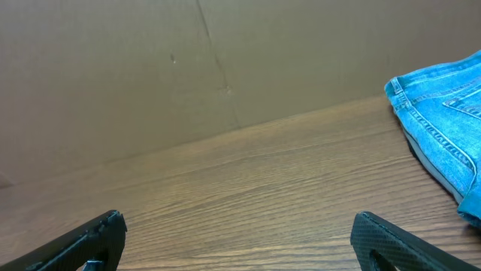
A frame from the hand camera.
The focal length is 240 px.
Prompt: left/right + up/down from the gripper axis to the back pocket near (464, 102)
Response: Move the gripper 34.0 centimeters to the right and 3.6 centimeters down.

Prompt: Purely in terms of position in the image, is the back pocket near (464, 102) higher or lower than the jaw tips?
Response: The back pocket near (464, 102) is higher in the image.

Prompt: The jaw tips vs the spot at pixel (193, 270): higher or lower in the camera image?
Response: The jaw tips are higher in the camera image.

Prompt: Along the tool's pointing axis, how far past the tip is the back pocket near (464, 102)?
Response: 28.2 centimeters more.

